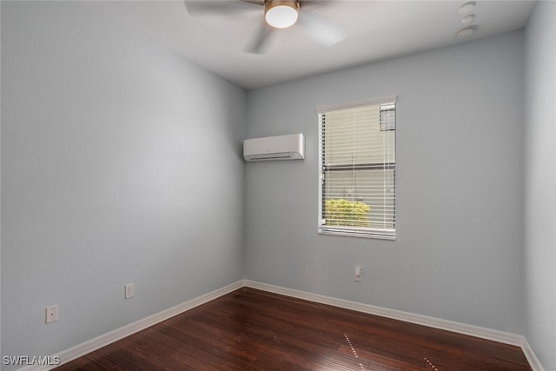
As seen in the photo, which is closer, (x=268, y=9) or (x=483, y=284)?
(x=268, y=9)

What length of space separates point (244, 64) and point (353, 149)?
1523mm

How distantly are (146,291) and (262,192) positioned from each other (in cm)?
173

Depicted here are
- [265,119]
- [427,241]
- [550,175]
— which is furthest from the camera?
[265,119]

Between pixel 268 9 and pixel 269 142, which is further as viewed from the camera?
pixel 269 142

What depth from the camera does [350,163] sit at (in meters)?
3.19

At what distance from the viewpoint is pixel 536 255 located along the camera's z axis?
2.00 metres

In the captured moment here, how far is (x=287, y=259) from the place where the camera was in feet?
11.5

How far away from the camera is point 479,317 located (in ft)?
8.12

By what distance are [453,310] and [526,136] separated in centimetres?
159

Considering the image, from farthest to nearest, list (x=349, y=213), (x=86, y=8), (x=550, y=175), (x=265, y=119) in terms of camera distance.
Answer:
(x=265, y=119), (x=349, y=213), (x=86, y=8), (x=550, y=175)

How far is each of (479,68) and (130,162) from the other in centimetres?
318

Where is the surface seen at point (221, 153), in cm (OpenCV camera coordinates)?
(-69, -39, 351)

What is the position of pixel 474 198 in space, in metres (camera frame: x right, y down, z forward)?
(1.73, 0.11, 2.51)

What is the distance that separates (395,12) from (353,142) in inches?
51.7

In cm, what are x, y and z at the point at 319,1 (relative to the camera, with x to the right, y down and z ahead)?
(29, -131, 204)

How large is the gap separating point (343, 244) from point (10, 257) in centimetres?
275

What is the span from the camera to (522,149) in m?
2.34

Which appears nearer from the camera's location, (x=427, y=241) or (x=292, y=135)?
(x=427, y=241)

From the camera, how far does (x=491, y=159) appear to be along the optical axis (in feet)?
8.07

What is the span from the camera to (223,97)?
11.6ft

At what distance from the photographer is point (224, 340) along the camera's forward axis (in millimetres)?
2377

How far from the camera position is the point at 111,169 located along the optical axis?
2.35 metres
